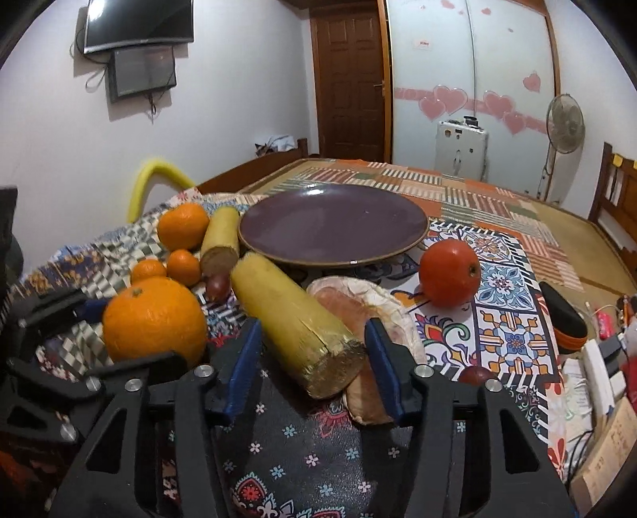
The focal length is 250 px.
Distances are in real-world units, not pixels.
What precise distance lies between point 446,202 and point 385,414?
2.881 feet

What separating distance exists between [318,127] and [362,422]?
298.8 centimetres

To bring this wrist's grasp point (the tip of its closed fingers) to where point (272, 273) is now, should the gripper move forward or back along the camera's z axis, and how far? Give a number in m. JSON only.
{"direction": "forward", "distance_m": 0.019}

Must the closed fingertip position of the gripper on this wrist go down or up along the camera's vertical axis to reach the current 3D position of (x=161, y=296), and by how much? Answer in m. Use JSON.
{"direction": "up", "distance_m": 0.020}

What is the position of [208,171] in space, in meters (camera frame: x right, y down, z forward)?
(-0.697, -0.630, 1.481)

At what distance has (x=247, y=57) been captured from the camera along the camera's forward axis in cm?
140.5

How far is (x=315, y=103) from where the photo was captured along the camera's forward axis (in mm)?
2400

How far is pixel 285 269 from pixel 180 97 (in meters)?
1.531

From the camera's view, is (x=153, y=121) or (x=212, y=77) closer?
(x=153, y=121)

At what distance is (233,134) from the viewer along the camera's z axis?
5.222 ft

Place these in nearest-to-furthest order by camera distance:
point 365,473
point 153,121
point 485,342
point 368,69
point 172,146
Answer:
1. point 365,473
2. point 485,342
3. point 153,121
4. point 172,146
5. point 368,69

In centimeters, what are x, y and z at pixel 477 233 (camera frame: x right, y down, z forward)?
(20.1, -3.8, 24.8)

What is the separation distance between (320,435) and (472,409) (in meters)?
0.072

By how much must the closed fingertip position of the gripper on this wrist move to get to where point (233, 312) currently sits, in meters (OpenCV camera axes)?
(-0.058, -0.002, 0.043)

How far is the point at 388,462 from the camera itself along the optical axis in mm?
83

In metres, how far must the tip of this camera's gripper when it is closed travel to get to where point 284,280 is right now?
0.035

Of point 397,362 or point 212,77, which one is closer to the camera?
point 397,362

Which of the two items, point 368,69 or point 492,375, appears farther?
point 368,69

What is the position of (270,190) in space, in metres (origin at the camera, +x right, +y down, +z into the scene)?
(-0.162, -0.298, 0.954)

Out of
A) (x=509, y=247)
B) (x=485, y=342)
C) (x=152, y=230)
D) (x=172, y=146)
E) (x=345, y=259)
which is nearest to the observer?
(x=485, y=342)

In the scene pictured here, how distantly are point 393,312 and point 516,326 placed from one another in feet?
0.369

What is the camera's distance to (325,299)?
0.157m

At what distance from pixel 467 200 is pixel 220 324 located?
983mm

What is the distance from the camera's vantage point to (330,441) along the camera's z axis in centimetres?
9.5

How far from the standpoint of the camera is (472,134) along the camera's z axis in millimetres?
1182

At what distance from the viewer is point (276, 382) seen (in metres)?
0.123

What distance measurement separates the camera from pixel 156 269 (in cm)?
17.7
